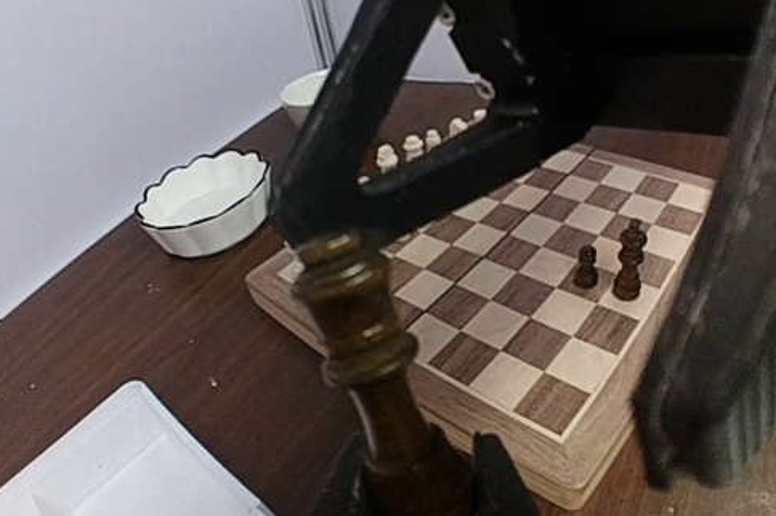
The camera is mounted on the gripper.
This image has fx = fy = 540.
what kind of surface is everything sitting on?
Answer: a dark brown wooden table
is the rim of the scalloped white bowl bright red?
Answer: no, its rim is black
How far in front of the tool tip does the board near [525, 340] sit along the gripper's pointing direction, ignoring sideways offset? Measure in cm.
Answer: Roughly 17 centimetres ahead of the tips.
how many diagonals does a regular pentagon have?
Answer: a regular pentagon has five diagonals.
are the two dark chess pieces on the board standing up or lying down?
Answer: standing upright
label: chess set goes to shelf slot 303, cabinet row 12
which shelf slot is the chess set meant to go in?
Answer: slot 303
